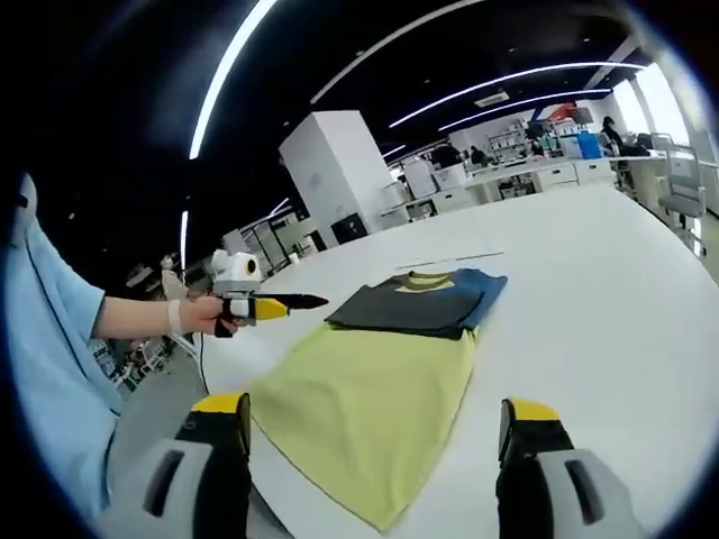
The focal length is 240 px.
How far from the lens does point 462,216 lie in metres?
0.914

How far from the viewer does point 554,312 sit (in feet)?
0.761

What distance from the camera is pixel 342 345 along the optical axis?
39.5 centimetres

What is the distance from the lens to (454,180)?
2.121 metres

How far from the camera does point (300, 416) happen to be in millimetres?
270

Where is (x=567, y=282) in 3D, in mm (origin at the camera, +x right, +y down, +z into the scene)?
(286, -10, 259)

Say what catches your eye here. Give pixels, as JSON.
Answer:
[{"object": "white table", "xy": [607, 292]}]

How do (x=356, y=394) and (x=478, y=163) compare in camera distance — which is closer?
(x=356, y=394)

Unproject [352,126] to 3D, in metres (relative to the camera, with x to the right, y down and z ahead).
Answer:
(-0.285, -2.345, 2.815)

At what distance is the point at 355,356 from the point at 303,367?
0.332ft

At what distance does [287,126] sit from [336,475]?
3.869 meters

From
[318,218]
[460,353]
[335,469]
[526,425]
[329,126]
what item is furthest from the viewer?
[318,218]

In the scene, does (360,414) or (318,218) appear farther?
(318,218)

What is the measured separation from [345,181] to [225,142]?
1.930m

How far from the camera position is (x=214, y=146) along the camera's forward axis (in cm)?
232.2

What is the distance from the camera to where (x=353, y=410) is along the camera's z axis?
0.816 feet

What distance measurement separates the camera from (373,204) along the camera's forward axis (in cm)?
294.5

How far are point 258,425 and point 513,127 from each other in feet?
23.297
